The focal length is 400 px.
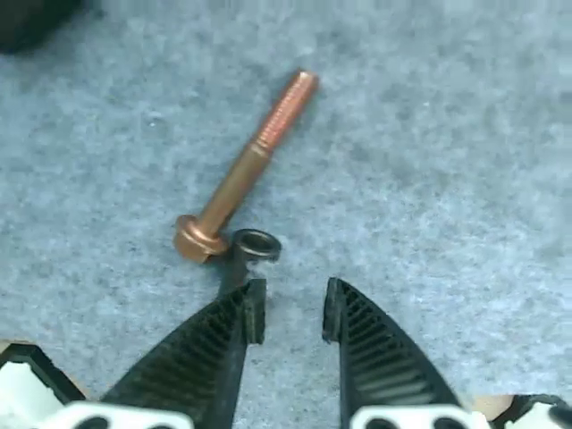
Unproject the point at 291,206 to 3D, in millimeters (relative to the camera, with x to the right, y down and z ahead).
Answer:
(-2, -3, 144)

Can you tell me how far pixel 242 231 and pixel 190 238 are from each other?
18mm

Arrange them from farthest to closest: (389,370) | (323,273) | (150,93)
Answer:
(323,273)
(150,93)
(389,370)

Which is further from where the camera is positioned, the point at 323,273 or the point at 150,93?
the point at 323,273

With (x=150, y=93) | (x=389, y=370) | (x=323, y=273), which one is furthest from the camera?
(x=323, y=273)

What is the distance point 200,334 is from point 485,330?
116mm

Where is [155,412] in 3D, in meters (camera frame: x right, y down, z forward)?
(-0.026, 0.036, 0.074)

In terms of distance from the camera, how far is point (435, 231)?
0.145m

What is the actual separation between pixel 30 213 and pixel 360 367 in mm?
132

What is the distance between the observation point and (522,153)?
0.439 ft

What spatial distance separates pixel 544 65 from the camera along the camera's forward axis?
0.408ft

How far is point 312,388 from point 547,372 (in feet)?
0.317

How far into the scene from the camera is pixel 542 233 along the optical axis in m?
0.144

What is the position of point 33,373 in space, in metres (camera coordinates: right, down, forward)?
(-0.113, 0.068, 0.173)

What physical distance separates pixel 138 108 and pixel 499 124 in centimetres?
11.9

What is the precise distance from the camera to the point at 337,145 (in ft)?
0.446

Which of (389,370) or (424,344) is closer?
(389,370)

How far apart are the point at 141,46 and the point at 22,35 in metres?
0.033

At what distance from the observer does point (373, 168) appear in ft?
0.454

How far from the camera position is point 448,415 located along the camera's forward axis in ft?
0.245

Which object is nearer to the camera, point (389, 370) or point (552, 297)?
point (389, 370)

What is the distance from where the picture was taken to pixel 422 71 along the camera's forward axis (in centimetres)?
12.7

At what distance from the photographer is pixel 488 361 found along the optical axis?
164 mm
